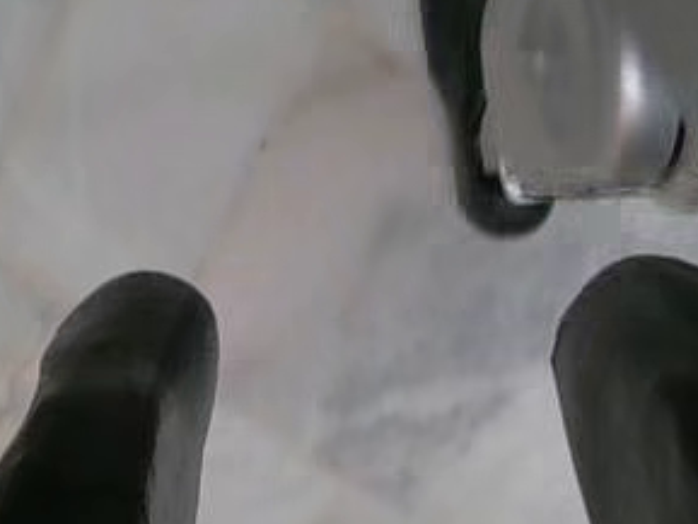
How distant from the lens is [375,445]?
0.619 m

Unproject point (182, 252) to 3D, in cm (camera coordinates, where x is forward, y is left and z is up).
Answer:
(59.1, 10.3, 0.5)

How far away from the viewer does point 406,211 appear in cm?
58.2

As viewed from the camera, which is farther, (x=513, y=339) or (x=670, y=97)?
(x=513, y=339)

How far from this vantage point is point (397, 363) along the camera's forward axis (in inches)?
23.84

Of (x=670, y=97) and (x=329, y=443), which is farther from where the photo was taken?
(x=329, y=443)

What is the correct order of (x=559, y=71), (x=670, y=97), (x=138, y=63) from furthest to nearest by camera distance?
(x=138, y=63) > (x=559, y=71) > (x=670, y=97)

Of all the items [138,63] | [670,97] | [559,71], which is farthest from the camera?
[138,63]

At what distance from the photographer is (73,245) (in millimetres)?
591

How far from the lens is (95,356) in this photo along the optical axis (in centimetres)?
8.2

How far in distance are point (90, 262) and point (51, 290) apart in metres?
0.032

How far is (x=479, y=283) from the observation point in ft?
1.943

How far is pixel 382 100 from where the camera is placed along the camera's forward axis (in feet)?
1.858

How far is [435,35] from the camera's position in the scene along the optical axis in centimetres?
54.8

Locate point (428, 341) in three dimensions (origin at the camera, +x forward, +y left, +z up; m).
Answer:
(0.602, -0.049, -0.050)

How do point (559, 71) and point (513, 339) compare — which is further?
point (513, 339)

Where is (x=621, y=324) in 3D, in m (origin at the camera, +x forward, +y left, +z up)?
(0.092, -0.026, -0.006)

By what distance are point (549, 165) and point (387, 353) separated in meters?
0.340

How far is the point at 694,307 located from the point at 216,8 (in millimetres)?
499

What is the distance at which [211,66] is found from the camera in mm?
563

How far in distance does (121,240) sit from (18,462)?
535 mm

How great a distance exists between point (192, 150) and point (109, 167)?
0.168 ft

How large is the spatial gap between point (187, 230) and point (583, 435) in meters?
0.505
